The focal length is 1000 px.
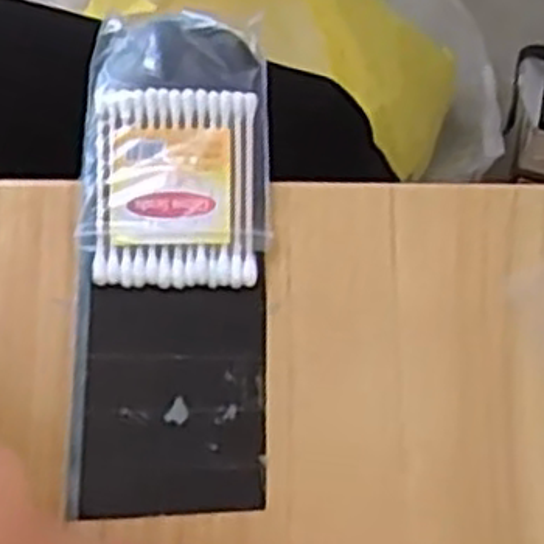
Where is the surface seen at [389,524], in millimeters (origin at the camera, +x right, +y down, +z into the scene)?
(36, 77, 307)

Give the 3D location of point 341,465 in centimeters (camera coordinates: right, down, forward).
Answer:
(2.2, 6.0, 31.3)

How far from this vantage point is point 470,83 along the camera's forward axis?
0.93 meters

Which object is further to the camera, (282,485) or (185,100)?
(185,100)

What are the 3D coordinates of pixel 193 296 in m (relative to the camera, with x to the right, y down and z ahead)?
(-0.026, 0.008, 0.334)

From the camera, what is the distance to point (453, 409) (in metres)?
0.32

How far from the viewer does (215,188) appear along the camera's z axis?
34.2 cm

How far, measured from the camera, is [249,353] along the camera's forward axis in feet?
1.07

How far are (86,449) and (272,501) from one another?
0.06m

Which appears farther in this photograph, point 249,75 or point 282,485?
point 249,75

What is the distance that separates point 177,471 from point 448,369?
0.09 meters

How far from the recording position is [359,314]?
33.3cm

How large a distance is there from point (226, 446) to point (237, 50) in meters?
0.15

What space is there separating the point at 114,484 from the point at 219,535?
36mm

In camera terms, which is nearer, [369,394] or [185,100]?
[369,394]

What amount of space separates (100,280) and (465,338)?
122mm

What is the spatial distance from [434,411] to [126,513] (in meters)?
0.10

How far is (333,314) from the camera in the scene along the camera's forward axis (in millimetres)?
334

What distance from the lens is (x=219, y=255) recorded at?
33.5 centimetres

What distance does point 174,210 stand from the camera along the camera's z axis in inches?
13.39

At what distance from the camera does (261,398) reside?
0.32m
